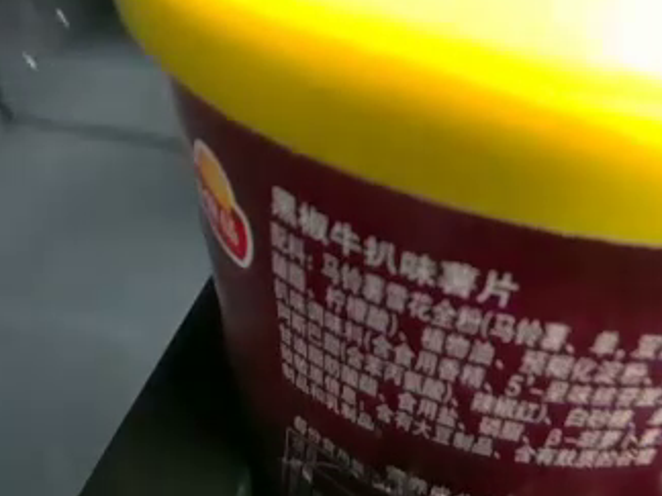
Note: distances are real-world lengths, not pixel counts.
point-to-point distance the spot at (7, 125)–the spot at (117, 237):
9.8 cm.
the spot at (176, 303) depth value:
29.0 cm.
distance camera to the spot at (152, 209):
32.3 cm.
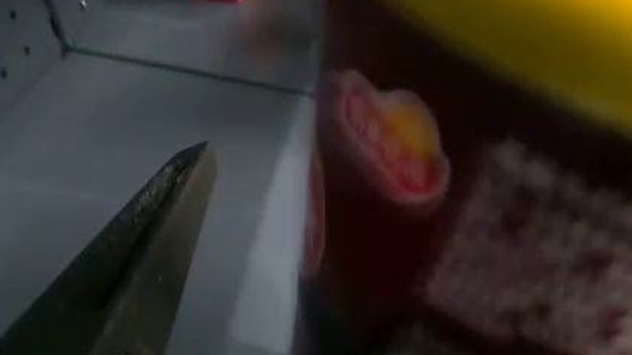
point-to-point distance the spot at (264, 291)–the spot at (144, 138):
11.7 cm.
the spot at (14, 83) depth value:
30.6 cm.
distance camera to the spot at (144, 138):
28.8 cm.
